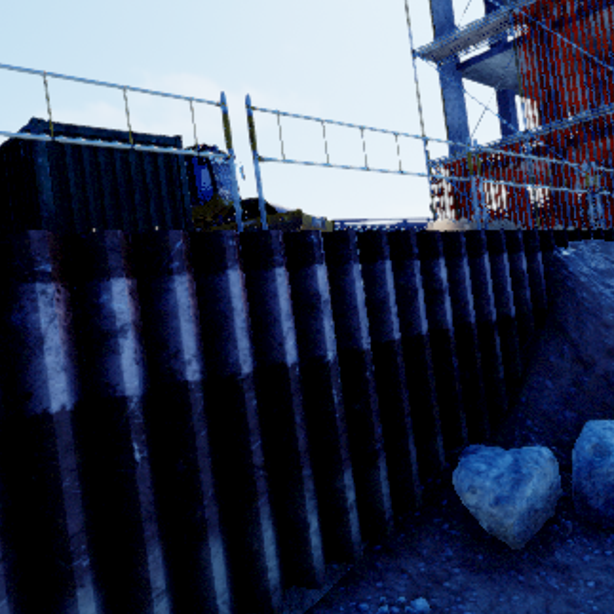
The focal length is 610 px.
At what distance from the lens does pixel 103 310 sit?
15.5 feet

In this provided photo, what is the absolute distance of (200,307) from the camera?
17.5 feet

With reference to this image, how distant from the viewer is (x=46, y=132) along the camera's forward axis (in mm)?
9931

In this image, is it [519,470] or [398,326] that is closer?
[519,470]

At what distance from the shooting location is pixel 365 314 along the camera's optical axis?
251 inches

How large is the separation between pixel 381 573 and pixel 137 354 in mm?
3087

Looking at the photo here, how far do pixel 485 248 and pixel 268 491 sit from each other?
442 centimetres

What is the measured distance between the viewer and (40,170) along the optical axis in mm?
9769

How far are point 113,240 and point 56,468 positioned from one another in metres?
1.64

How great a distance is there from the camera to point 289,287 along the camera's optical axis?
593 cm

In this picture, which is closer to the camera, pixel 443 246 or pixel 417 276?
pixel 417 276

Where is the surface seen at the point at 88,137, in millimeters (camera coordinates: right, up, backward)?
(-3417, 2734, -10376)

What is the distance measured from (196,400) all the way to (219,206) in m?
11.2

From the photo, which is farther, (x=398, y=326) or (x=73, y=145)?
(x=73, y=145)

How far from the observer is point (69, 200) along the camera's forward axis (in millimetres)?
10087

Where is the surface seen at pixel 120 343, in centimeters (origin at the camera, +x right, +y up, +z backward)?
(-132, -26, -472)

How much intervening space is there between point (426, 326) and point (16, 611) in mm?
4609

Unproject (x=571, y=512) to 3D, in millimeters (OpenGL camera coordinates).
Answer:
(2760, -2131, -6006)

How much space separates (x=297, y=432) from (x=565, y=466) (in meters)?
3.37

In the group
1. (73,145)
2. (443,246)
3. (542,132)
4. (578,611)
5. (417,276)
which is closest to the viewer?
(578,611)

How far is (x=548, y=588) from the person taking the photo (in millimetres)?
5162

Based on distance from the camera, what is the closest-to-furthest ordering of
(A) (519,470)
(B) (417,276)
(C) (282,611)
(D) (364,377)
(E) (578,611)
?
(E) (578,611) < (C) (282,611) < (A) (519,470) < (D) (364,377) < (B) (417,276)

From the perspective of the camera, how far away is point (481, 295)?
26.0ft
